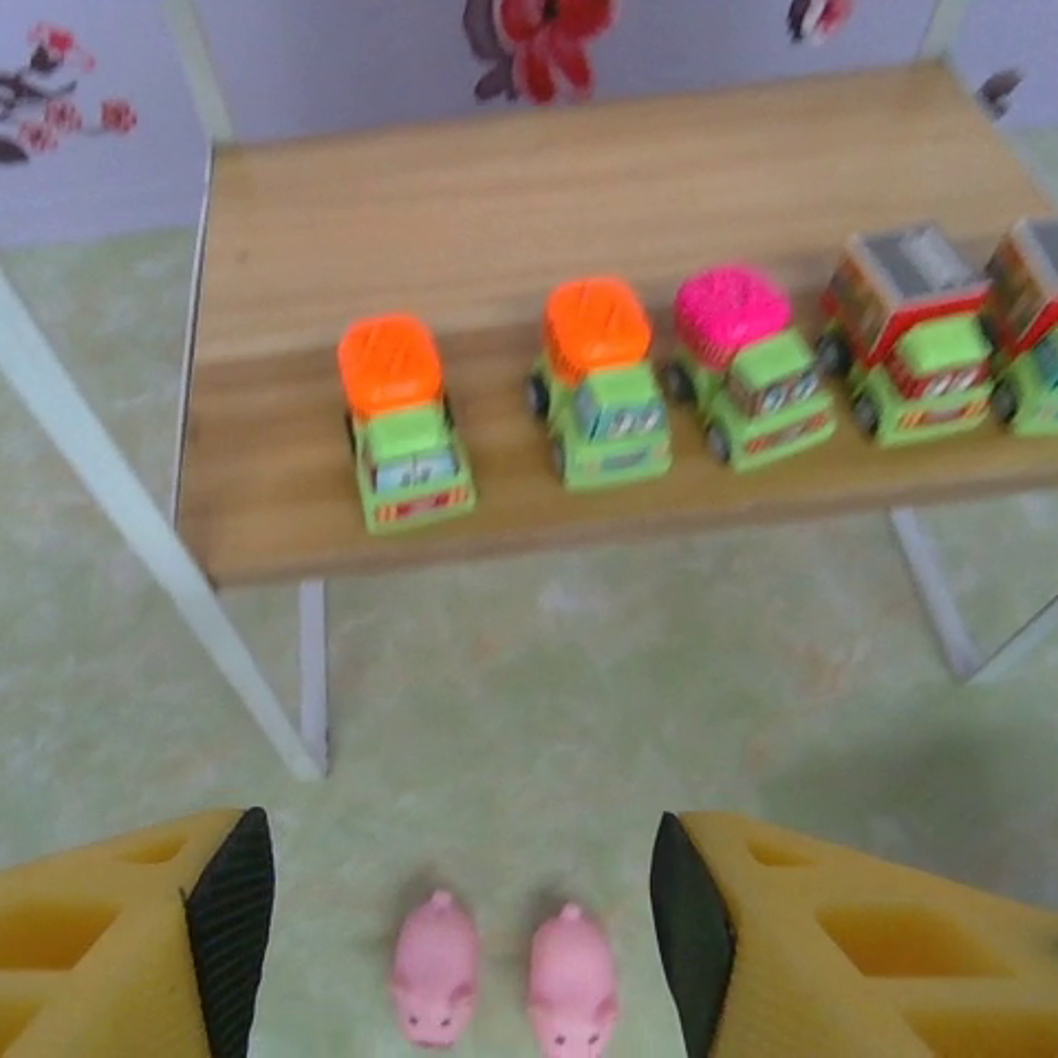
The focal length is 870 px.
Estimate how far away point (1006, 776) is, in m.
0.34
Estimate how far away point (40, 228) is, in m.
0.56
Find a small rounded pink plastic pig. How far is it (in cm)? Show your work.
Pixel: (437, 948)
Opposite edges: (393, 968), (477, 968)
Apparent size = 477 - 393 = 84 px
Physical size ≈ 3.0 cm
Distance = focal length × physical size / apparent size = 870 × 3.0 / 84 = 31.1 cm
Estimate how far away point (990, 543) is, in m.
0.40
